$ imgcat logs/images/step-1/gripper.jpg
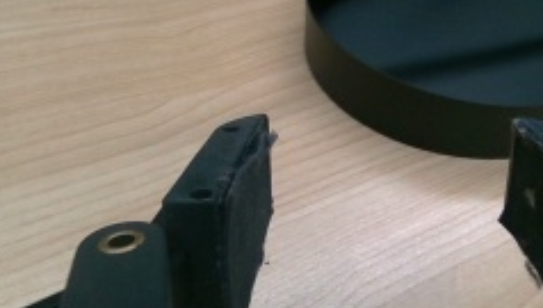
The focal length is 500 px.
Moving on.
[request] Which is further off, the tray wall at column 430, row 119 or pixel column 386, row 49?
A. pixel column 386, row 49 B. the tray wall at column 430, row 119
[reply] A
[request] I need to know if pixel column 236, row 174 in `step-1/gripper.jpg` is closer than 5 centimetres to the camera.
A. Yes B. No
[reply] B
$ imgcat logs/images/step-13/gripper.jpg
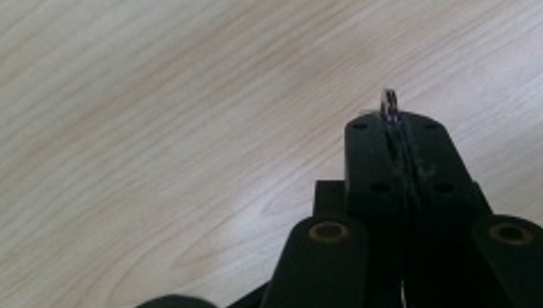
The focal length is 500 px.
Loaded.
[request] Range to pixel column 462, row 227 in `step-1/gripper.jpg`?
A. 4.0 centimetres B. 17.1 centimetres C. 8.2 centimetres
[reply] B
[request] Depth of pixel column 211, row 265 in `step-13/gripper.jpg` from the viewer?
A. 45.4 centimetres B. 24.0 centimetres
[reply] B
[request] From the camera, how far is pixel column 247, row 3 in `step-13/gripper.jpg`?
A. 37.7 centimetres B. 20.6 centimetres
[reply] B
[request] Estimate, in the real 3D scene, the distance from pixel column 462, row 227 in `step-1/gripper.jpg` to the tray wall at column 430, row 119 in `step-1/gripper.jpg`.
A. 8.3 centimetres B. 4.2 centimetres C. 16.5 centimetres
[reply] B
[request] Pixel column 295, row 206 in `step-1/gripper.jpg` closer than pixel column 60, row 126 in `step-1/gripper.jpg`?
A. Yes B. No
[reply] A
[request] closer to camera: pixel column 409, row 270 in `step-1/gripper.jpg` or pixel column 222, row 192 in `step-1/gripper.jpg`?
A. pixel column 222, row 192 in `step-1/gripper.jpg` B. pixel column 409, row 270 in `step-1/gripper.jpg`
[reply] A
